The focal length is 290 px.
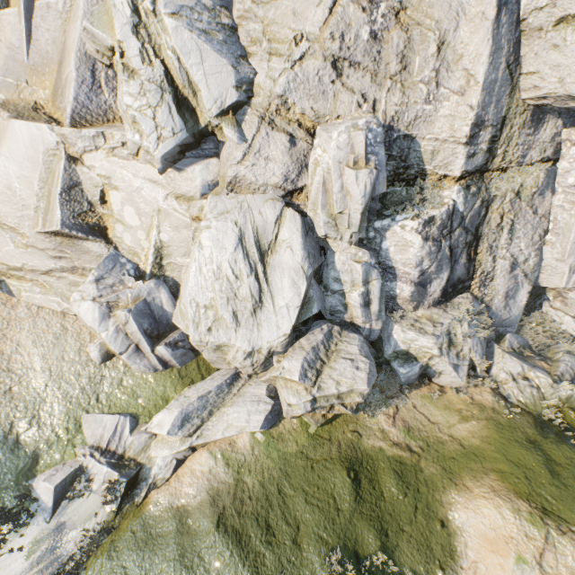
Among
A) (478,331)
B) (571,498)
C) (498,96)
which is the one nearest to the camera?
(571,498)

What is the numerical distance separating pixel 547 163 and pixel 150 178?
1508 centimetres

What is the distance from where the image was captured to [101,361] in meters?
11.8

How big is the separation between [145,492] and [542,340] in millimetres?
17109

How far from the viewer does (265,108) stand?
10.2m

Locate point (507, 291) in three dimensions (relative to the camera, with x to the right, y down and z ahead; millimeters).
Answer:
(9575, 176, 12531)

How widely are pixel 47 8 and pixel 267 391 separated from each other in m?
16.3

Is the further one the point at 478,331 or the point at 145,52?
the point at 478,331

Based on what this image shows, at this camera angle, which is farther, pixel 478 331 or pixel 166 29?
pixel 478 331

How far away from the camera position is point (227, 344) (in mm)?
10633

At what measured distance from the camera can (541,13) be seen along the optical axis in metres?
8.84

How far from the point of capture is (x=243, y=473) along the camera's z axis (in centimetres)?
981

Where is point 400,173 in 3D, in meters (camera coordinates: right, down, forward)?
(4.21, -4.24, 10.73)

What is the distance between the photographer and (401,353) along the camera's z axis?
11289mm

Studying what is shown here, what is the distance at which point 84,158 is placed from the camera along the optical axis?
36.1 ft

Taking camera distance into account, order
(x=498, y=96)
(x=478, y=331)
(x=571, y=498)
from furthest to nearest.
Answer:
1. (x=478, y=331)
2. (x=498, y=96)
3. (x=571, y=498)

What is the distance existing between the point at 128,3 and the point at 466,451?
1828cm

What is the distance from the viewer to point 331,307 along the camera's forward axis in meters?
11.3

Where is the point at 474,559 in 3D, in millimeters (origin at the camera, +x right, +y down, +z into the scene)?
(5340, 7747, 8195)

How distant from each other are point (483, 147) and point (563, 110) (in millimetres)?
2707

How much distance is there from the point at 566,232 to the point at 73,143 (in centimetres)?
1944

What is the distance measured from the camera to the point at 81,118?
10.8m
